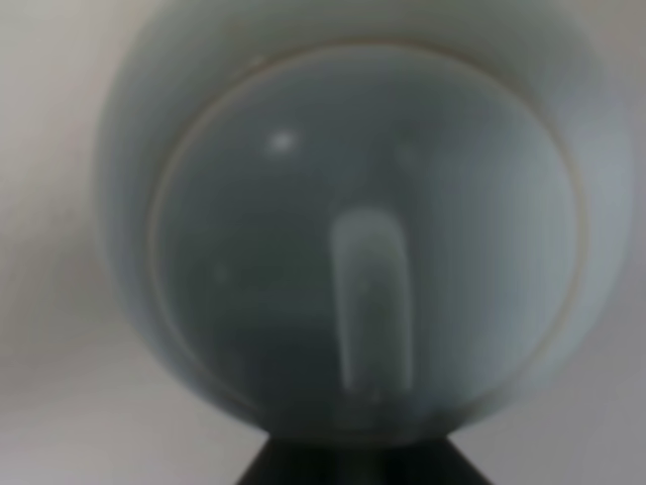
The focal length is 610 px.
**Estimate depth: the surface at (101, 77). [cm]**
Around 19.2 centimetres.

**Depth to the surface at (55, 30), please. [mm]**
Approximately 178 millimetres.

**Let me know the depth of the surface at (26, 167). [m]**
About 0.197 metres.

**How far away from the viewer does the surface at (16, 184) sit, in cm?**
Around 19.8 centimetres.

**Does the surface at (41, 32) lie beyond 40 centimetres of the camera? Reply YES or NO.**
NO.

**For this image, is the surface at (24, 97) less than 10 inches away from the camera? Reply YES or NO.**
YES.

